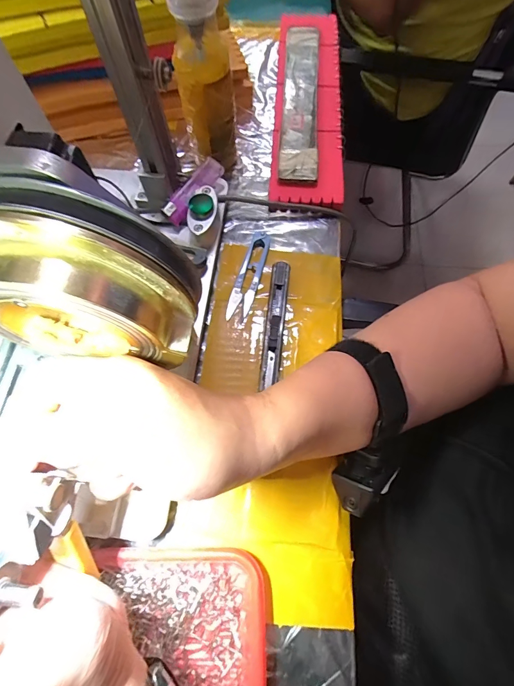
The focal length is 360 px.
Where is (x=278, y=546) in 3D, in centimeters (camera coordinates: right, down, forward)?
(1.6, 15.1, 26.5)

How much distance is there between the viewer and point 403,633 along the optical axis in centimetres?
30.3

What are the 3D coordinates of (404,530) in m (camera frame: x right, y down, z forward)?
(0.134, 0.171, 0.326)

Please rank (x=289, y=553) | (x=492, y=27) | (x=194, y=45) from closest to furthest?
(x=289, y=553), (x=194, y=45), (x=492, y=27)

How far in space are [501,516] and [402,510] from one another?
81mm

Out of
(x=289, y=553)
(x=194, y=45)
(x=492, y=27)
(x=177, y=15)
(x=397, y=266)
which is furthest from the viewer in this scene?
(x=397, y=266)

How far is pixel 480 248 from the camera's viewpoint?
1.327 m

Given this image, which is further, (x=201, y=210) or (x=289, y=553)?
(x=201, y=210)

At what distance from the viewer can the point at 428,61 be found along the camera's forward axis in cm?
68.9

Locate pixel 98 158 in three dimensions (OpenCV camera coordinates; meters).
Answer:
(-0.195, -0.227, 0.439)

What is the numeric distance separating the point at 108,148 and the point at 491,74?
70.6 cm

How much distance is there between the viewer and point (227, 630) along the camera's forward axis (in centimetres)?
24.8

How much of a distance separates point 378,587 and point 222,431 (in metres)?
0.266

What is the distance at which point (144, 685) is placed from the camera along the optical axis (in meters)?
0.175

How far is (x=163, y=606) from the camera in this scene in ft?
0.827

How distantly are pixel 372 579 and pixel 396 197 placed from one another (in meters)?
1.070

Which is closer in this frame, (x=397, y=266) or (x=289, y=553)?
(x=289, y=553)

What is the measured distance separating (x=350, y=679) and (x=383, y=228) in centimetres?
121.1

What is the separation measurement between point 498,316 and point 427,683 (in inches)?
11.41

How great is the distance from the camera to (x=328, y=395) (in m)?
0.210

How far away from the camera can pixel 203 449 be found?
0.166 m

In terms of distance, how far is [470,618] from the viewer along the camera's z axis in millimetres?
274
